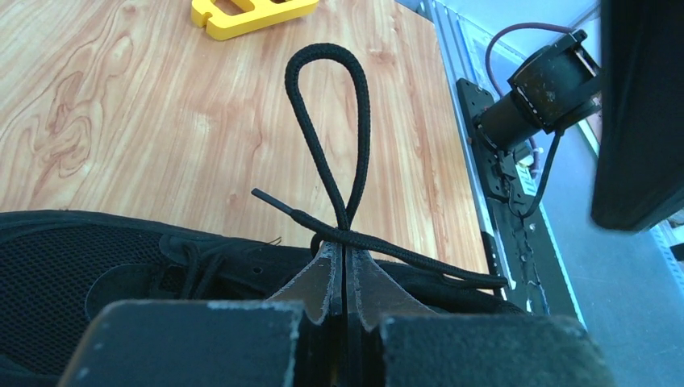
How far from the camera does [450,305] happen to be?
0.609 ft

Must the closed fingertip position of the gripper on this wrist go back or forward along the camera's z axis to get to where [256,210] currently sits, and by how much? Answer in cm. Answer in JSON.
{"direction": "forward", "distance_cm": 10.6}

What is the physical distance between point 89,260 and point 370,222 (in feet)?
0.69

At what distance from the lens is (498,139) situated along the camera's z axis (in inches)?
17.54

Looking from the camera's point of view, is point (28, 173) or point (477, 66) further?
point (477, 66)

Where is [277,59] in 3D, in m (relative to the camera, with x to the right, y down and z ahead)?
(-0.070, -0.135, 0.341)

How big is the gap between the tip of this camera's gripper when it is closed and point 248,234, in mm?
118

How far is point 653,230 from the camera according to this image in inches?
25.34

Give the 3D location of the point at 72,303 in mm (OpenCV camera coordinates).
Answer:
(-100, 39, 125)

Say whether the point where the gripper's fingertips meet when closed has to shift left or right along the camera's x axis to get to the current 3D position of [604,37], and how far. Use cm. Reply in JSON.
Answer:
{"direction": "right", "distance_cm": 7.6}

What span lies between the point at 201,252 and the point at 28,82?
18.3 centimetres

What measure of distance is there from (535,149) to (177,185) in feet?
1.60

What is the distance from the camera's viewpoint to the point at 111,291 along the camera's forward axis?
0.13 metres

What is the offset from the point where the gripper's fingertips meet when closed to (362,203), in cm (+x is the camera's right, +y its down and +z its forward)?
(1.4, -1.1, 16.2)

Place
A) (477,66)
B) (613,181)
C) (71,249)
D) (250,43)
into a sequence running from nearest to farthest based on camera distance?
(613,181) < (71,249) < (250,43) < (477,66)

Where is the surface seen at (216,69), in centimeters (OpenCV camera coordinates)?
(-11.3, -10.9, 29.7)

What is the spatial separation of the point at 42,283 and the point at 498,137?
1.484ft

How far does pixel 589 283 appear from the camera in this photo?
443mm

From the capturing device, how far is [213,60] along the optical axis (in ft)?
0.98

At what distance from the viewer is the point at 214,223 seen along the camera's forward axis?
0.773ft

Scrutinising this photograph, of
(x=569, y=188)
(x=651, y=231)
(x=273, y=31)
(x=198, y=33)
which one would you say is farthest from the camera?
(x=651, y=231)

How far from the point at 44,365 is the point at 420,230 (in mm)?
277

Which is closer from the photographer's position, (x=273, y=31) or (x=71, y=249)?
(x=71, y=249)

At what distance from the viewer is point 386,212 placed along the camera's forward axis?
1.054 feet

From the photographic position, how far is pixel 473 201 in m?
0.40

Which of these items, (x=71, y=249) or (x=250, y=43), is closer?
(x=71, y=249)

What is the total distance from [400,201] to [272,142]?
0.13m
